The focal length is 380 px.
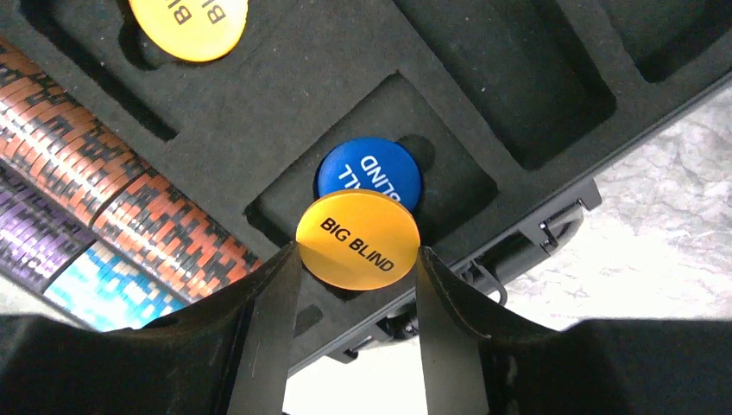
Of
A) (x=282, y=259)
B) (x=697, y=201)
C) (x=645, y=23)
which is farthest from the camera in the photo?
(x=697, y=201)

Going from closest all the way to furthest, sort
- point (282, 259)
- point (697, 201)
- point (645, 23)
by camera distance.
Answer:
point (282, 259) < point (645, 23) < point (697, 201)

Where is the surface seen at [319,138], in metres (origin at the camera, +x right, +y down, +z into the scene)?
(-0.022, -0.028, 0.158)

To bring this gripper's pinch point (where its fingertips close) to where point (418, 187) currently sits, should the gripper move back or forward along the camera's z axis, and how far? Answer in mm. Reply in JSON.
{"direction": "forward", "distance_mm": 20}

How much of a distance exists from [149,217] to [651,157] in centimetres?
24.7

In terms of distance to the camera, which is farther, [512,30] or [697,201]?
[697,201]

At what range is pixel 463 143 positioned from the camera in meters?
0.146

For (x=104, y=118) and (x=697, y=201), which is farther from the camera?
(x=697, y=201)

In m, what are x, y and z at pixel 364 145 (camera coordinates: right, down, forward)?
(-0.003, -0.026, 0.161)

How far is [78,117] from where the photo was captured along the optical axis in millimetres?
144

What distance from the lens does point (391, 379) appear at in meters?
0.281

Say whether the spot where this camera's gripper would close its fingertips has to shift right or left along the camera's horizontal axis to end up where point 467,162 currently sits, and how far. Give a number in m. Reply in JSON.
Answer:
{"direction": "right", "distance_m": 0.046}

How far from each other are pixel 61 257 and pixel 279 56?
13.3 cm

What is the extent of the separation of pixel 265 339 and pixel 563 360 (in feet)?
0.243

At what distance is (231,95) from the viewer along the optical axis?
14.1 cm

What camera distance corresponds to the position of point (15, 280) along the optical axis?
0.173m

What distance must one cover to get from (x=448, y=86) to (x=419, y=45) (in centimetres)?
1.8

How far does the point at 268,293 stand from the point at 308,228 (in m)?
0.046

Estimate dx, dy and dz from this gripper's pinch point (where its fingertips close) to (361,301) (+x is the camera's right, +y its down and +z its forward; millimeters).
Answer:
(0, 28, 34)

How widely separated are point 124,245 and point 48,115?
2.17 inches

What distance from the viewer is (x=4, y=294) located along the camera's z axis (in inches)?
10.23

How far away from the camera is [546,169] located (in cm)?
15.0

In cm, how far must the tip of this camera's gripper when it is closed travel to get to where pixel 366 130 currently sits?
5.1

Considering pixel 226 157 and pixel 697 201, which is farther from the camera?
pixel 697 201

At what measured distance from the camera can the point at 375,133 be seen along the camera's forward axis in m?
0.159

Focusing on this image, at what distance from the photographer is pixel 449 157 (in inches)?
6.35

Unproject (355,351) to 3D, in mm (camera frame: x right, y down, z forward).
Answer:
(-10, 81, 207)
